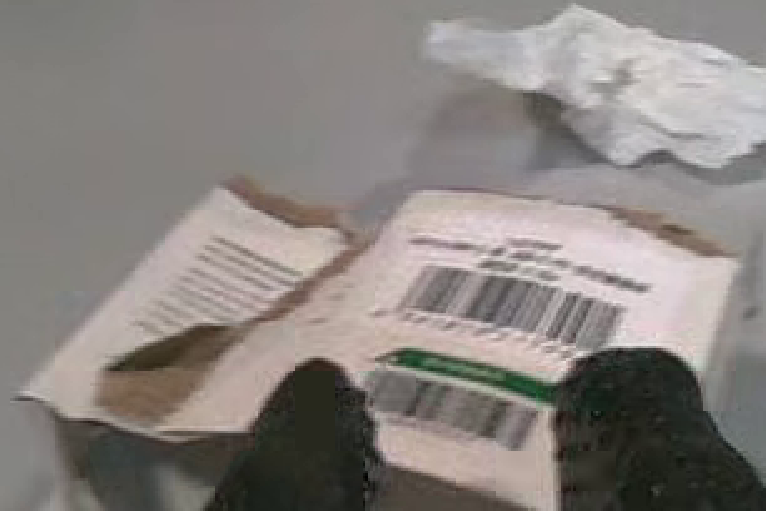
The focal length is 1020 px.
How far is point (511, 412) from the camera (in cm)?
14.4
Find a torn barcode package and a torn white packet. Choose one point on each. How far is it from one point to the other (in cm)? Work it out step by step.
Torn barcode package: at (461, 311), depth ≈ 16.0 cm
Torn white packet: at (644, 93), depth ≈ 24.7 cm
Difference in the image plane ≈ 7.5 cm
Depth difference = 24.7 − 16.0 = 8.7 cm
Total distance = √(difference in the image plane² + depth difference²) = √(7.5² + 8.7²) = 11.5 cm
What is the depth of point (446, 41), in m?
0.234
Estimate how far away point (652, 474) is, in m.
0.077
